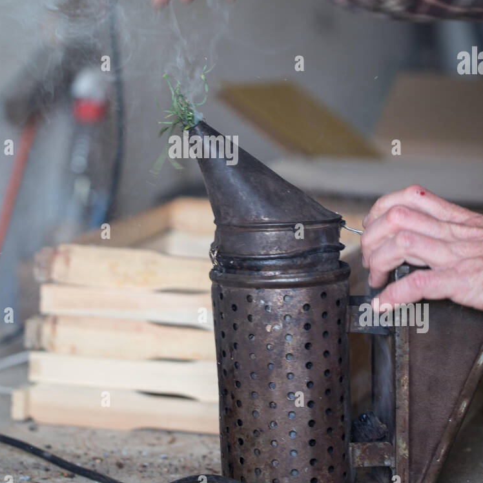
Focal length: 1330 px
Who's closer to the camera, the red hose seen at (2, 221) or the perforated metal canister seen at (280, 338)? perforated metal canister
Is the width of the wooden board seen at (117, 411) above 0.6 inches? Write 1 for yes and 0 for no. 1
Please, the length of the smoker metal cone seen at (260, 206)? I need it in inches. A rough figure will do. Just the number. 5
Give an estimate of the overall length of the green plant sprig seen at (179, 115). I need it in inches. A rough figure will do. Just the number. 4
What's the distance from my viewpoint to the wooden board seen at (117, 411)? I need it in inches. A rough figure will do. Just the number. 46
